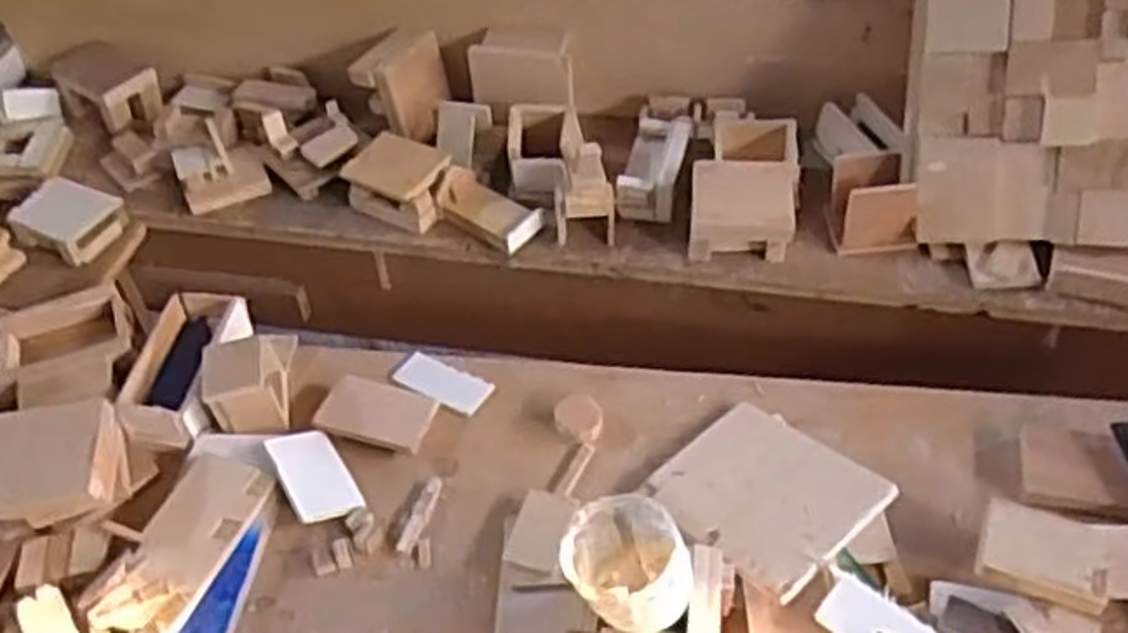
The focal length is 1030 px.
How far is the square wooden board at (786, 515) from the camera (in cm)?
72.5
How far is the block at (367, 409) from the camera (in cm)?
80.5
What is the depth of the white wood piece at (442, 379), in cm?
83.5
